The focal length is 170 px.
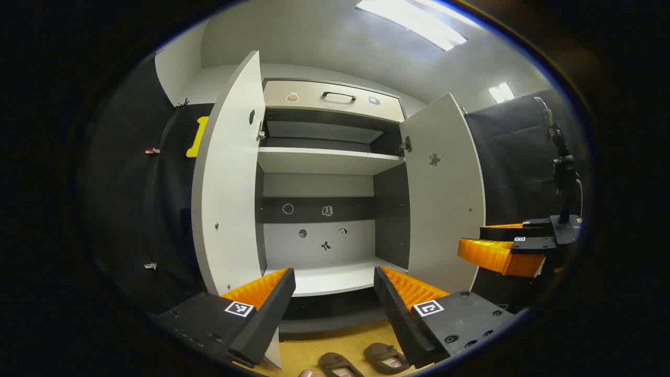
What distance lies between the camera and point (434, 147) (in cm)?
39.8

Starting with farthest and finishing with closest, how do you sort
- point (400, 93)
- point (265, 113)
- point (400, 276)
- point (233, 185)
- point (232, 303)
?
point (400, 93), point (265, 113), point (233, 185), point (400, 276), point (232, 303)

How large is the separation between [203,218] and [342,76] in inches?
81.37

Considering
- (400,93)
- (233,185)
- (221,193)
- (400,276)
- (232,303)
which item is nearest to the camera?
(232,303)

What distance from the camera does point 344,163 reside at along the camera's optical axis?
57.4 centimetres

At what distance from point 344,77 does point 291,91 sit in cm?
153.2

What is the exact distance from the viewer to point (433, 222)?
40.5 cm

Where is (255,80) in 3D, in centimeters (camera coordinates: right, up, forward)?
(-16.5, 26.3, 24.6)

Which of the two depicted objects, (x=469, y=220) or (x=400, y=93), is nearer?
(x=469, y=220)

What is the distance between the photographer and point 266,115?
1.584 feet

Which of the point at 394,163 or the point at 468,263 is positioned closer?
the point at 468,263

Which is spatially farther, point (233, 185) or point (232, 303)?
point (233, 185)

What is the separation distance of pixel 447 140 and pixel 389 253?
1.712ft

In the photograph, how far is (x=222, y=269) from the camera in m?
0.15

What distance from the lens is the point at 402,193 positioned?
564 mm

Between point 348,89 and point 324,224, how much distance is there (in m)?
0.63

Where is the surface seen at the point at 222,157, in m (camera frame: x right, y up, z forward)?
(-0.147, 0.052, 0.180)

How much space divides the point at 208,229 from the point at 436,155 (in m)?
0.52

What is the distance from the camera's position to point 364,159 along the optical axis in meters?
0.54

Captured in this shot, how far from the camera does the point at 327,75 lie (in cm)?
145.4

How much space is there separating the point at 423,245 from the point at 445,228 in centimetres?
10.8

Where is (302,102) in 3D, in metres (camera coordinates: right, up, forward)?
(-0.103, 0.327, 0.459)

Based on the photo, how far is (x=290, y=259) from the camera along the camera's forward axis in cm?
63.7
